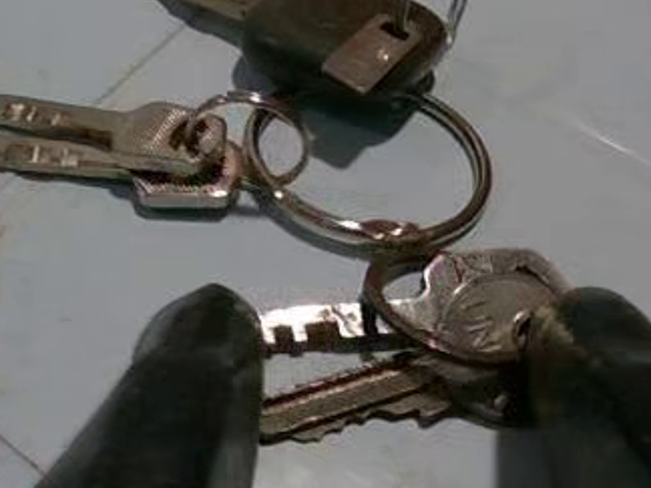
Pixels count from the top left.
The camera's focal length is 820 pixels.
<question>please estimate depth for the black-headed key located at column 336, row 21
Answer in centimeters.</question>
<answer>14.0cm</answer>
<question>the depth at the spot at column 435, row 173? Answer in centimeters.</question>
<answer>13.4cm</answer>
<question>Tell me if the spot at column 290, row 470 is beyond 20cm from the camera.</question>
<answer>no</answer>
